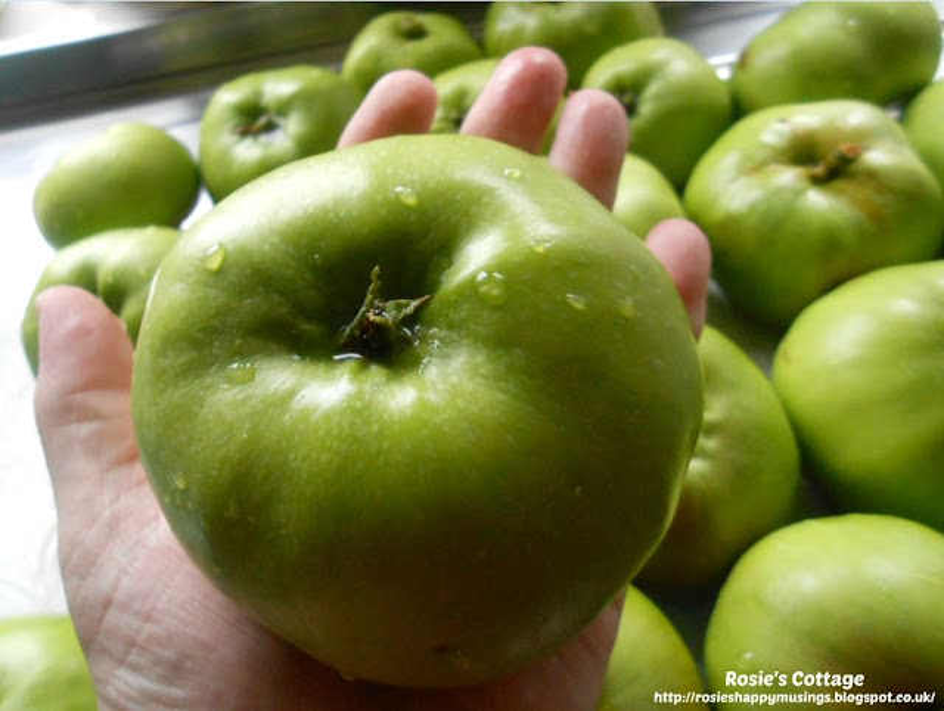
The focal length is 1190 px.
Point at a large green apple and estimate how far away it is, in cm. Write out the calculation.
Location: (416, 404)
Edge pixels: (146, 316), (677, 488)
Size in the image = sqrt((677 - 146)^2 + (488 - 316)^2) = 558 px
Physical size ≈ 10.5 cm
Distance from the camera = focal length * physical size / size in the image = 1190 * 10.5 / 558 = 22.4 cm
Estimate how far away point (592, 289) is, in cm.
22.4
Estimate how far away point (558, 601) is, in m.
0.22
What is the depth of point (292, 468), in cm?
21.5
